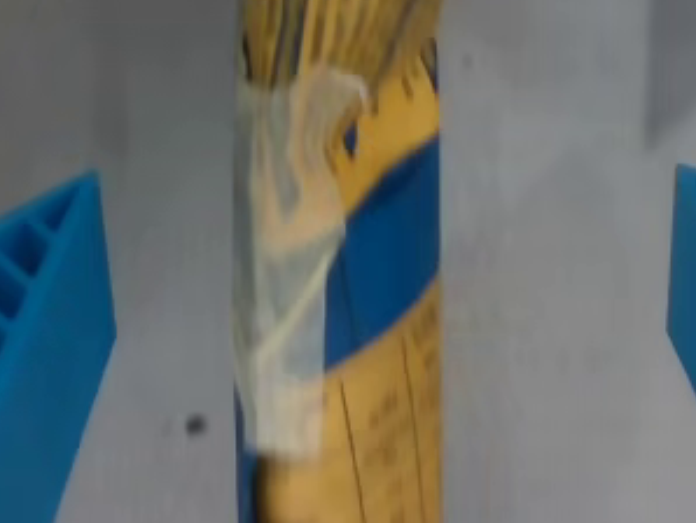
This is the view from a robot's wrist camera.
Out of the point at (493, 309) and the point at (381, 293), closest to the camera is the point at (381, 293).
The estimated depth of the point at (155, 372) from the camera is 24cm.
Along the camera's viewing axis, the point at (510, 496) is 25cm out.
